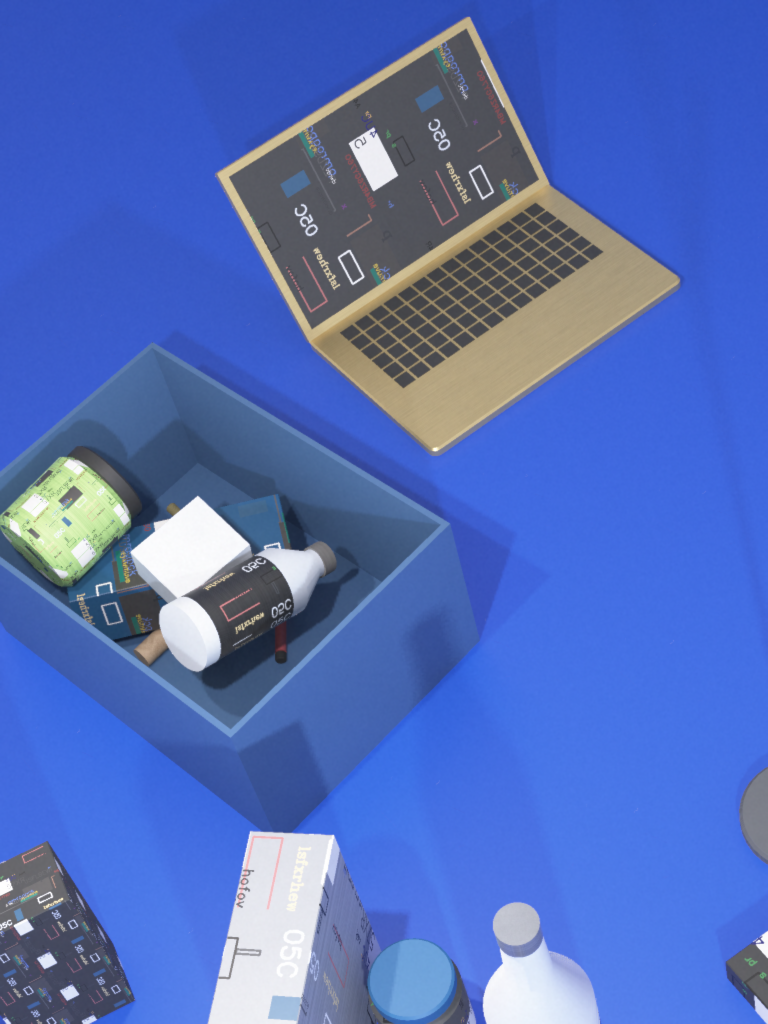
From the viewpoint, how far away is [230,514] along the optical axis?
177.2 centimetres

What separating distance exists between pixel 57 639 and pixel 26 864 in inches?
11.44

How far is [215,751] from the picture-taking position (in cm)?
158.1

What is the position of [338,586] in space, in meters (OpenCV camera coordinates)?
(-0.042, 0.069, 1.805)

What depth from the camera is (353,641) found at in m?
1.584

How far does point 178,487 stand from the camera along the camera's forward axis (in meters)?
1.921

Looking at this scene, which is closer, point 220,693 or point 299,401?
point 220,693

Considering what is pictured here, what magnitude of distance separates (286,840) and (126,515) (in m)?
0.424

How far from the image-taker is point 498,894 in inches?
62.09

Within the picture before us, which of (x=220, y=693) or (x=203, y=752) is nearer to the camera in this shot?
(x=203, y=752)

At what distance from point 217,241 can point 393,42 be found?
367mm

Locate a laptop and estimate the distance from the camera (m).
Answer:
(435, 244), 2.043 m

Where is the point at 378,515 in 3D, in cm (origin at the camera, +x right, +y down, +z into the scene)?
(-0.5, 0.3, 169.4)

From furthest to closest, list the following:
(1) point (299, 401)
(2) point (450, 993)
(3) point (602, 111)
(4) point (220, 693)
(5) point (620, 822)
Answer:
(3) point (602, 111)
(1) point (299, 401)
(4) point (220, 693)
(5) point (620, 822)
(2) point (450, 993)

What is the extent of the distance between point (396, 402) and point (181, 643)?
409mm

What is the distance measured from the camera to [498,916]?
1230 mm

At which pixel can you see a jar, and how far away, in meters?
[417, 986], 1.432 meters

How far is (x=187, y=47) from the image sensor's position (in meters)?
2.384

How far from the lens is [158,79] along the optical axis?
235.4 cm
